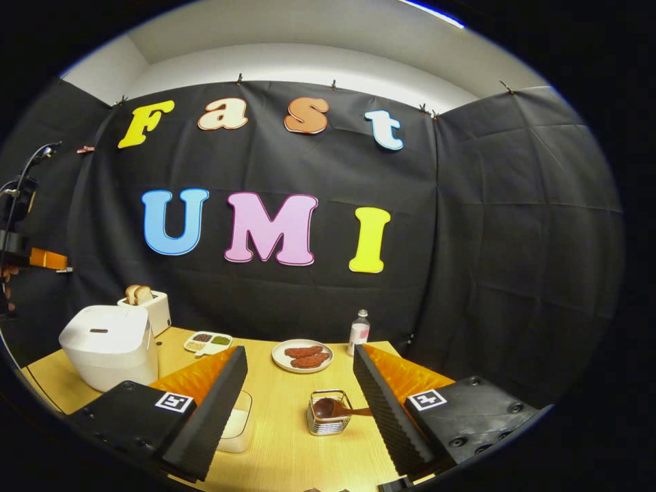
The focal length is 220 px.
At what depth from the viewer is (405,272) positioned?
3.229 feet

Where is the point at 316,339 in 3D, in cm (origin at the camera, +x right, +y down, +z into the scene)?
(-3.9, 45.4, 86.6)

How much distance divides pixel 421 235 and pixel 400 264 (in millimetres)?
208

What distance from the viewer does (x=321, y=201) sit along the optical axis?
0.87m

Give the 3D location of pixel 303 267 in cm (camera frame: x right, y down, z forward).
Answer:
(-9.4, 9.6, 85.1)

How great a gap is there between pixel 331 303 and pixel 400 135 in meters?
1.03

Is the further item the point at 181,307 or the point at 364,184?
the point at 364,184

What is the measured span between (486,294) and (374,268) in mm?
524

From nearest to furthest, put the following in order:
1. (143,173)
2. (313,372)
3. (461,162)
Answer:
(313,372)
(143,173)
(461,162)

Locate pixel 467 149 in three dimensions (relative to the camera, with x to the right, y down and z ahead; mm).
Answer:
(749, -566, 873)

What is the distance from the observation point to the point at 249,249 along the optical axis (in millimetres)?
800

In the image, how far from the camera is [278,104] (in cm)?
81.2

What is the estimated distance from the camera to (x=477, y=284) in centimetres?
76.7

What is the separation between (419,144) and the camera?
1052 mm

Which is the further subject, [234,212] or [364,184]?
[364,184]

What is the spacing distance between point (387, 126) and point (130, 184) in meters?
1.29

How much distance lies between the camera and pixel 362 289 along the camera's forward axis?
920 millimetres

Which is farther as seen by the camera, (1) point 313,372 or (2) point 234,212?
(2) point 234,212

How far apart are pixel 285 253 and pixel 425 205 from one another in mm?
744

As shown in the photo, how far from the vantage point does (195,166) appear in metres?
0.72

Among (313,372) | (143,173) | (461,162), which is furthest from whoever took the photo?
(461,162)

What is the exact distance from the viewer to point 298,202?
33.14 inches

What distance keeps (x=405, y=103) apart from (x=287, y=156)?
38.55 inches
